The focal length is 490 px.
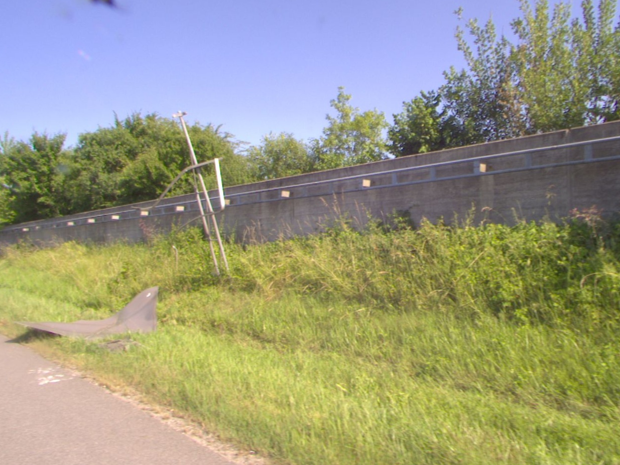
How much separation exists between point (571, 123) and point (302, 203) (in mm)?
5689

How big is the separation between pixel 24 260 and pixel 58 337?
17.4 metres

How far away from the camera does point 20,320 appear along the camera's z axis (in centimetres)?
957

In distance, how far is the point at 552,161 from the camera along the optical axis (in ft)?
22.3

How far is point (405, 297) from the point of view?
7.10 metres

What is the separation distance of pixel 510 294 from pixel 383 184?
3842 millimetres

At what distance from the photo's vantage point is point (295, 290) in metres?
8.89

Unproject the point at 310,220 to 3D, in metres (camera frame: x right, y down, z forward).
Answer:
(0.05, -0.25, 10.85)

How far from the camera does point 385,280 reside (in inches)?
292

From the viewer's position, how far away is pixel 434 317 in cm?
644

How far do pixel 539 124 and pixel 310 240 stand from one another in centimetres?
499

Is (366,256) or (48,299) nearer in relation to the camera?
(366,256)

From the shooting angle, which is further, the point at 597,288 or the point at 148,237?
the point at 148,237

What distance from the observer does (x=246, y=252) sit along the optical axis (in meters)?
11.1

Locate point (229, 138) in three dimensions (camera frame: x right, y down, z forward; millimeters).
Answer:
(-3319, -3817, 21146)

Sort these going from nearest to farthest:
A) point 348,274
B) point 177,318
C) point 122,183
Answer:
point 348,274, point 177,318, point 122,183

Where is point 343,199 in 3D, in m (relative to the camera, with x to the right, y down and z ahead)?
(0.70, -0.65, 10.07)

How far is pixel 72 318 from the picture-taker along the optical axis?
36.0 feet

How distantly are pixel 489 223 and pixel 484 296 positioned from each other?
172cm

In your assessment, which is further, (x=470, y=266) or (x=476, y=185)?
(x=476, y=185)

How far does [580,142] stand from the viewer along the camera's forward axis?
6471 mm

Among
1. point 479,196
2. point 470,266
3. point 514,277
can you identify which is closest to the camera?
point 514,277

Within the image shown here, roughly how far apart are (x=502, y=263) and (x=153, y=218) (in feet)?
42.7
